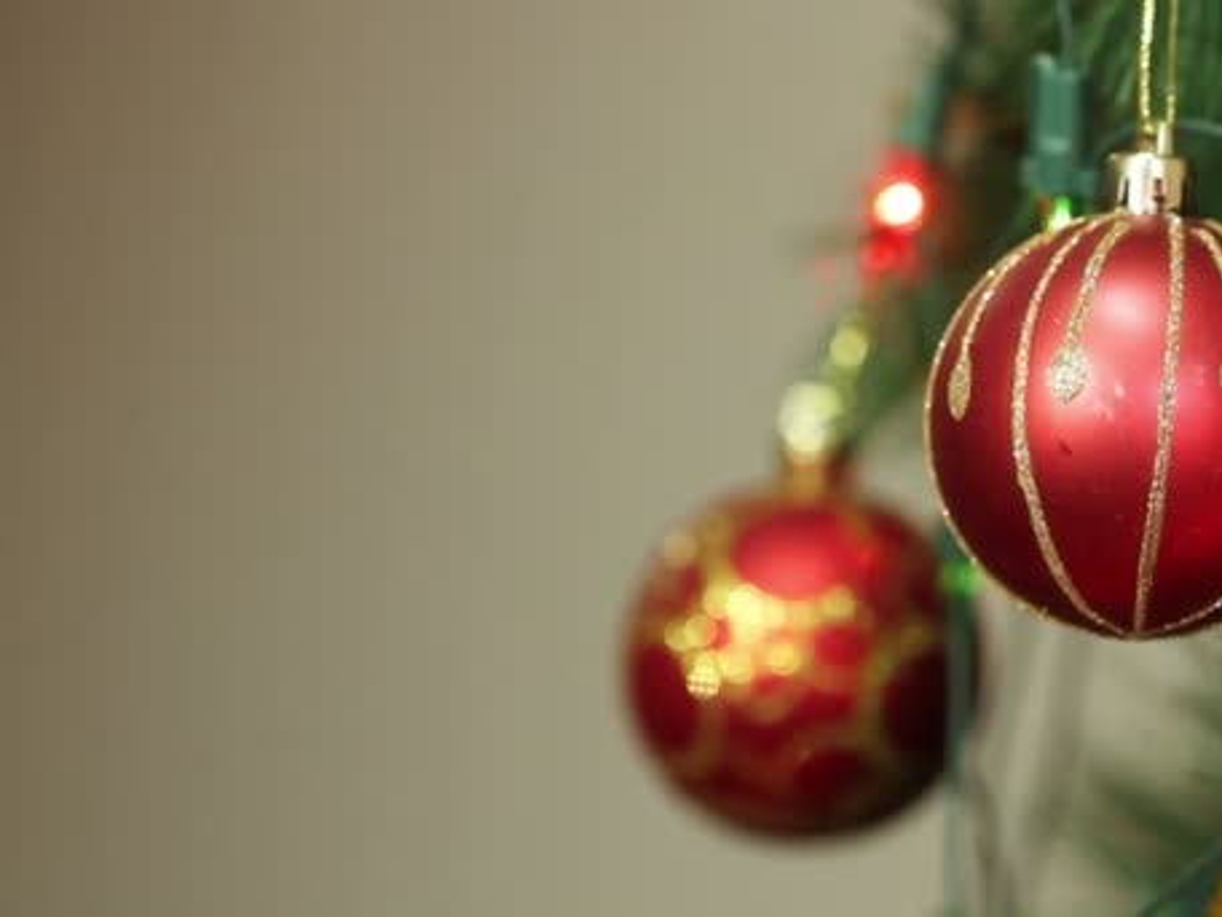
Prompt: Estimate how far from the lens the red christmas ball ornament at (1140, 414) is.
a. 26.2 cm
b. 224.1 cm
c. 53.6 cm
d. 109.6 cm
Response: c

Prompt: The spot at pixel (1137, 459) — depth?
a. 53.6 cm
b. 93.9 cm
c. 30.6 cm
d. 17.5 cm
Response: a

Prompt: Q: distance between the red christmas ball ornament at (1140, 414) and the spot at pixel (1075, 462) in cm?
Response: 1.1 cm.

